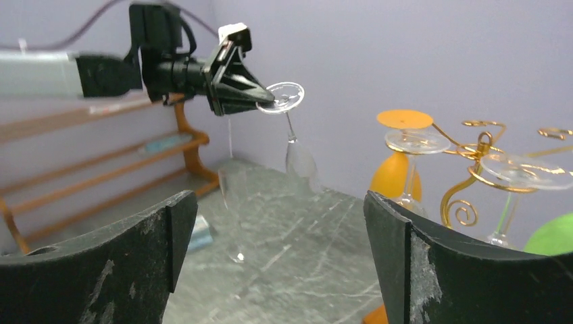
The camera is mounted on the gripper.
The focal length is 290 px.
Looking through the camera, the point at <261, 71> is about 37 in away.
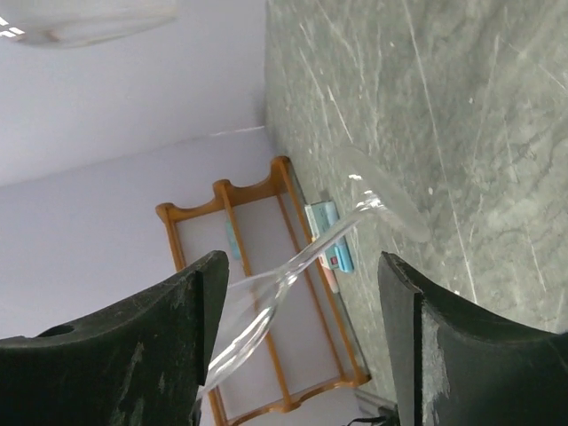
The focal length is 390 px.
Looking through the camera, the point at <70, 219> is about 38 in away.
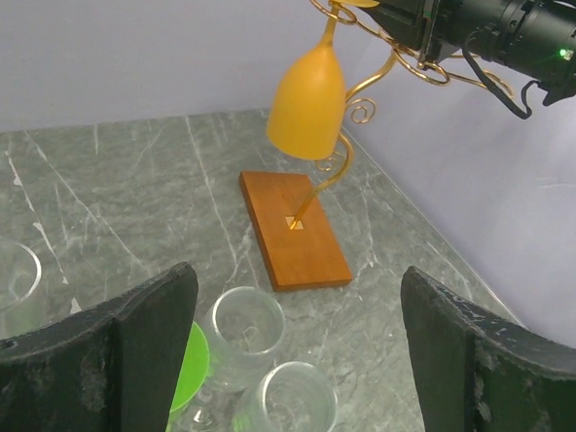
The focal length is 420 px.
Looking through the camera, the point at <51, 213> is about 21 in away.
